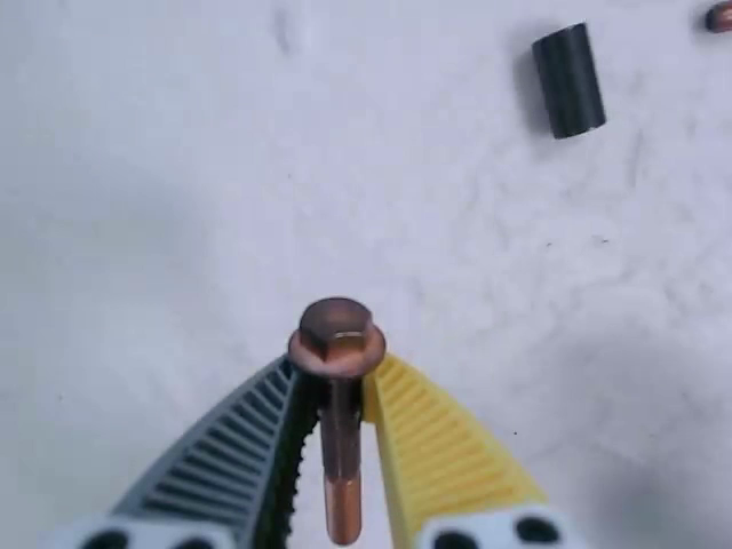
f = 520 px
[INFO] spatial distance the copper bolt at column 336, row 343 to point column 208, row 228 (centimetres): 12.5
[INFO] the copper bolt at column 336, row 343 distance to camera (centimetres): 10.7
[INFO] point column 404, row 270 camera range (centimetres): 21.1
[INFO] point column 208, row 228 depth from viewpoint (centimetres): 21.2
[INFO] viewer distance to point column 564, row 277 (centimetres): 20.7
